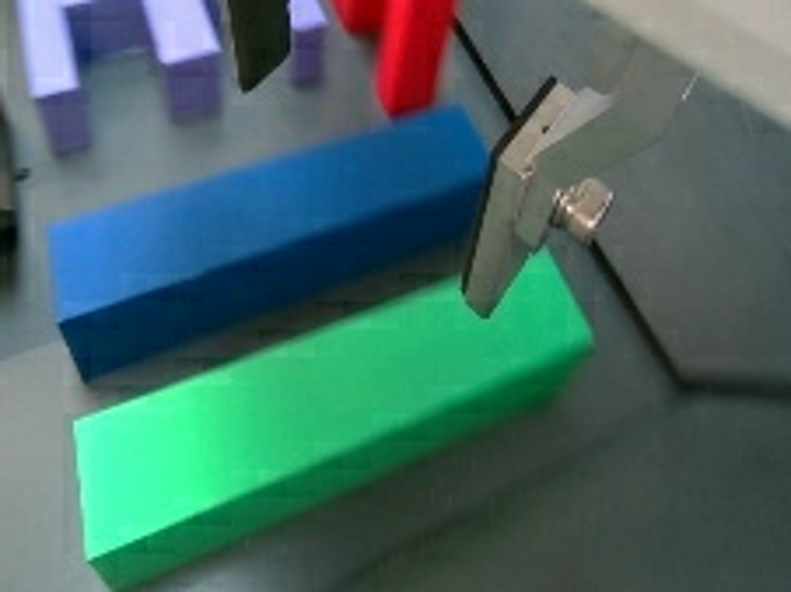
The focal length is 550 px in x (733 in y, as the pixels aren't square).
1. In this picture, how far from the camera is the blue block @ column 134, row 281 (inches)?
Approximately 8.5 inches.
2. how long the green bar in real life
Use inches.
Approximately 7.8 inches.
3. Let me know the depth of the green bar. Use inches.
Approximately 7.3 inches.
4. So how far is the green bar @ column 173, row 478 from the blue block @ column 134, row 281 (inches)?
Approximately 2.5 inches.
